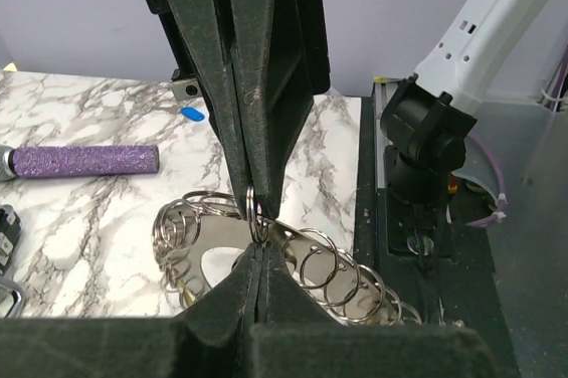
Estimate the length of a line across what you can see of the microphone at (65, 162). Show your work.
True size ≈ 4.0 cm
Edge pixels: (65, 146), (65, 176)
Apparent size = 176 - 146 = 30 px
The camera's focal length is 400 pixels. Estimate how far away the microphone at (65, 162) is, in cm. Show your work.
Distance = focal length * true size / apparent size = 400 * 4.0 / 30 = 53.3 cm
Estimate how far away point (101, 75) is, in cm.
80.4
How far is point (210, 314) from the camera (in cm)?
8.3
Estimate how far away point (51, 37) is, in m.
0.762
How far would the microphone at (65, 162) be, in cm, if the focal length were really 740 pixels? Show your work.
Distance = focal length * true size / apparent size = 740 * 4.0 / 30 = 98.7 cm
